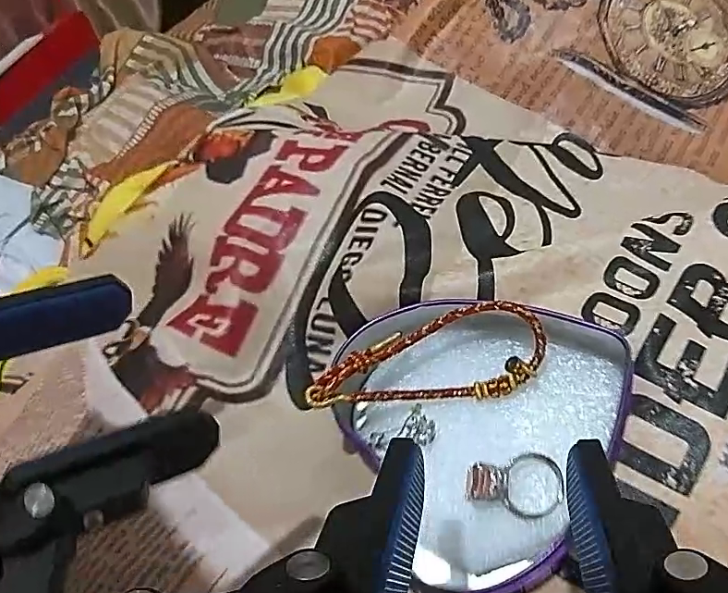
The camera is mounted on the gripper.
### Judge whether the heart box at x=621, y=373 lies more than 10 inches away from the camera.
no

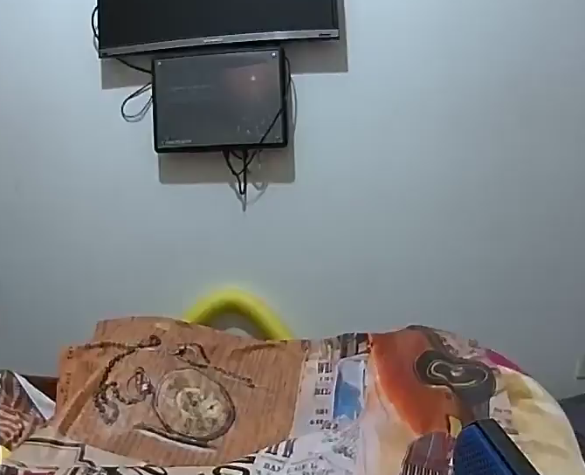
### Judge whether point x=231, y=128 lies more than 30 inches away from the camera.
yes

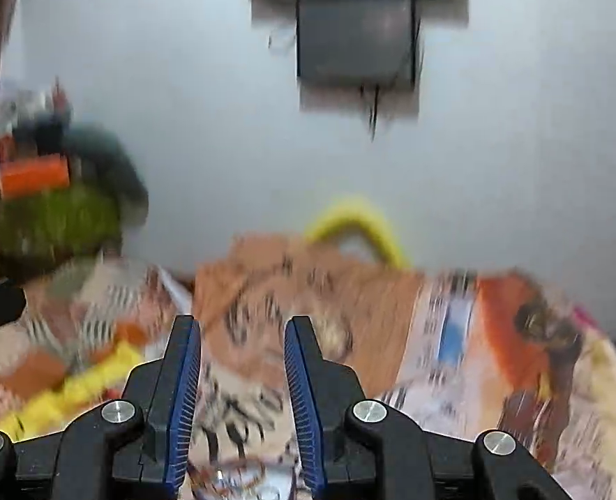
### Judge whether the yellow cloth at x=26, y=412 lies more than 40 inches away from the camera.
no

